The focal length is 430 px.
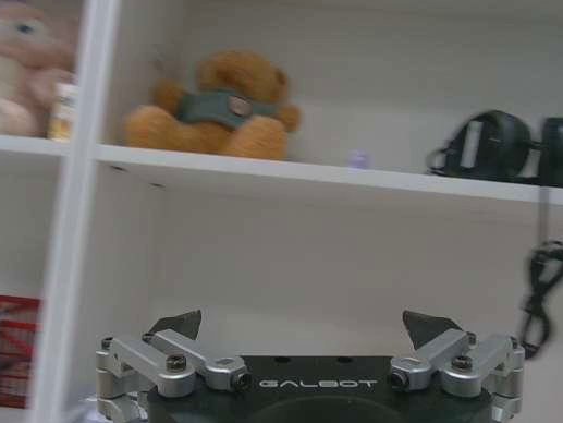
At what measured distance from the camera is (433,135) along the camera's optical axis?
0.707m

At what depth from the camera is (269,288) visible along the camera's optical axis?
711 mm

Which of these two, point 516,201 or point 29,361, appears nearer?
point 516,201

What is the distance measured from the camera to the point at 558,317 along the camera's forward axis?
0.660 meters

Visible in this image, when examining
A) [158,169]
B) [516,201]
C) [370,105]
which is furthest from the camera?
[370,105]

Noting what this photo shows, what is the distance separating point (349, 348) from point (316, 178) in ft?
1.121

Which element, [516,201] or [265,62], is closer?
[516,201]

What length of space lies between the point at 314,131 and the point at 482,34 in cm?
32.5

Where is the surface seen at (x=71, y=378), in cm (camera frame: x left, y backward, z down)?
(24.5, -48.9, 19.5)

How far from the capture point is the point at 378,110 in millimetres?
719

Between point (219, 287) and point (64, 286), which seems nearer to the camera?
point (64, 286)

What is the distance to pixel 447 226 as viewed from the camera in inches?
27.14

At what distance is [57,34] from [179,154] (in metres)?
0.378

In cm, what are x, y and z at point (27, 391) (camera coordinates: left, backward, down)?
(33.7, -55.7, 24.0)

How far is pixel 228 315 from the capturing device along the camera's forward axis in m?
0.714

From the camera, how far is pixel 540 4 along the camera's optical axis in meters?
0.666

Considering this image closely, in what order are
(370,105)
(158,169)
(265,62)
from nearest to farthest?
(158,169) < (265,62) < (370,105)

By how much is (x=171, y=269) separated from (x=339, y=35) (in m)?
0.495

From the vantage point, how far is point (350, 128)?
0.721 m

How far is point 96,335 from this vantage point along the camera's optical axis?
533 millimetres

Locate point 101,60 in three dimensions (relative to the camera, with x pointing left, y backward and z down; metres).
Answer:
(0.216, -0.514, -0.181)

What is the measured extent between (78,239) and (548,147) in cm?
54.5

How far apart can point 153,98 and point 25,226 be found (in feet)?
1.166
